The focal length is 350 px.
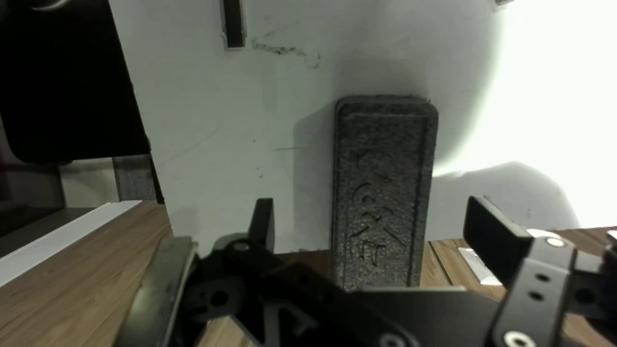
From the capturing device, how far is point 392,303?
3.51 inches

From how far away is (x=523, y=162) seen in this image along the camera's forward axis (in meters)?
0.203

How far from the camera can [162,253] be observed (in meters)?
0.105

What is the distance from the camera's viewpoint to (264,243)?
0.392 feet

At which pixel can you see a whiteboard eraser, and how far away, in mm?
(383, 144), 193 mm

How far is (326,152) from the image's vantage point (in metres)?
0.213

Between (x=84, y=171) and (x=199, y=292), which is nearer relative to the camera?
(x=199, y=292)

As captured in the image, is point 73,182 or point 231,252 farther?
point 73,182

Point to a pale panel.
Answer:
(231, 120)

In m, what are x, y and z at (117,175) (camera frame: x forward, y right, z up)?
(1.262, -0.679, -0.004)

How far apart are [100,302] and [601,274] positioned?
744 millimetres

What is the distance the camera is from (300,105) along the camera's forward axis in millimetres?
208

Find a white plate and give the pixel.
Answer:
(479, 267)

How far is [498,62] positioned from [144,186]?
128.0 cm

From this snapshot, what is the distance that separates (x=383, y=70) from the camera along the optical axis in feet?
0.648

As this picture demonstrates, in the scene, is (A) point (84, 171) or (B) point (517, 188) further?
(A) point (84, 171)

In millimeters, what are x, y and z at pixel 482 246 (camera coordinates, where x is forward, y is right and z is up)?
(145, 72, -29)

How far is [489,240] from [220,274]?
10.4cm

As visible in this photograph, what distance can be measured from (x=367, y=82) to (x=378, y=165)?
1.87 inches

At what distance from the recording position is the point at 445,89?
19.7 centimetres
